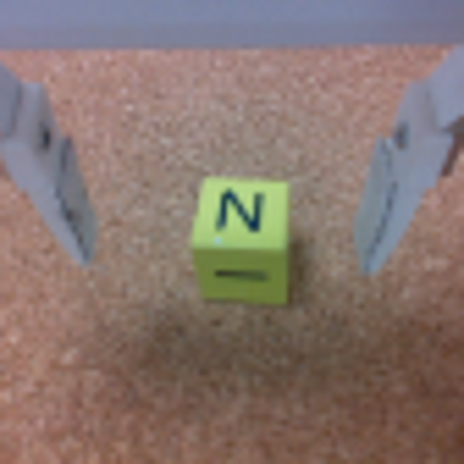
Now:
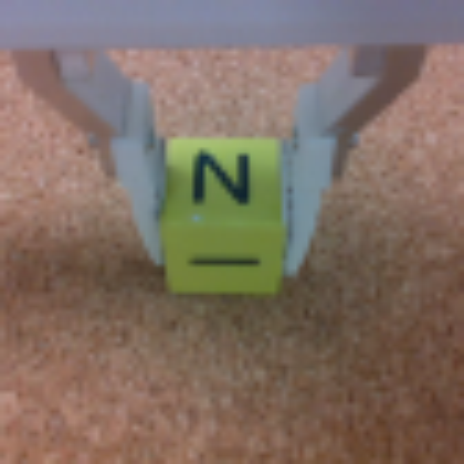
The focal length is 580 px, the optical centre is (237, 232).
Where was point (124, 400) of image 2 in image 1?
[181, 378]
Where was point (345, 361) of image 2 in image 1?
[352, 351]
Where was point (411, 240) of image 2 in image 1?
[413, 254]
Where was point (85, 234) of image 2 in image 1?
[151, 251]
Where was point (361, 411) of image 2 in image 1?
[363, 389]
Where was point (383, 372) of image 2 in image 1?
[383, 360]
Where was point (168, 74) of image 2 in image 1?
[217, 117]
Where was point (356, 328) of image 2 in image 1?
[362, 325]
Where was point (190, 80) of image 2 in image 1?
[235, 121]
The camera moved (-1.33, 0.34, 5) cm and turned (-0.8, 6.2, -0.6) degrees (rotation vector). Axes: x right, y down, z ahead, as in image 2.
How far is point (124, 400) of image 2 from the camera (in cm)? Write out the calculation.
In image 1: (181, 378)
Lens distortion: small
Corrected for the turn = (181, 378) rotated by (0.8, -6.2, 0.6) degrees = (116, 371)
Disparity in y = 371 - 400 = -29 px
Pixels from centre = 371 - 232 = 139 px
Depth = (focal length * move down - pixels from centre * move ahead) / disparity = (580 * 0.34 - 139 * 5) / (-29) = (197.2 - 695) / (-29) = -497.8 / (-29) = 17.2 cm
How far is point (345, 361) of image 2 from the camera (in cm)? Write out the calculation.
In image 1: (352, 351)
Lens distortion: small
Corrected for the turn = (352, 351) rotated by (0.8, -6.2, 0.6) degrees = (286, 342)
Disparity in x = 286 - 345 = -59 px
Pixels from centre = 286 - 237 = 49 px
Depth = (focal length * move right - pixels from centre * move ahead) / disparity = (580 * (-1.33) - 49 * 5) / (-59) = (-771.4 - 245) / (-59) = -1016.4 / (-59) = 17.2 cm
